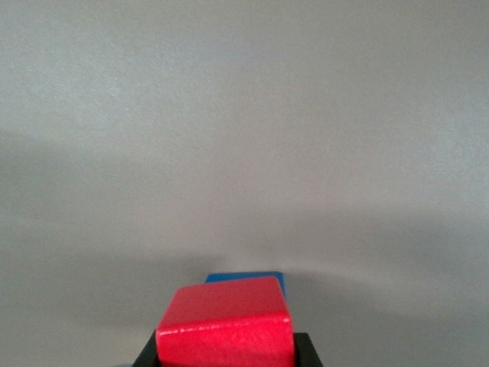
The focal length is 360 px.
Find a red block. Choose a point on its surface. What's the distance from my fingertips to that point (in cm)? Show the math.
Where the fingertips would meet: pixel (235, 350), depth: about 16.4 cm
Red block: pixel (225, 333), depth: about 13.3 cm
Forward = object depth - fingertip depth = 13.3 - 16.4 = -3.1 cm
Right of the fingertips: about -0.2 cm
Down from the fingertips: about -1.8 cm
Straight-line distance = sqrt(forward^2 + right^2 + down^2) = sqrt((-3.1)^2 + (-0.2)^2 + (-1.8)^2) = 3.6 cm
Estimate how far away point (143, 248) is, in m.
0.23
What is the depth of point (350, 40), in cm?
20.6
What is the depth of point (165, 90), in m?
0.21
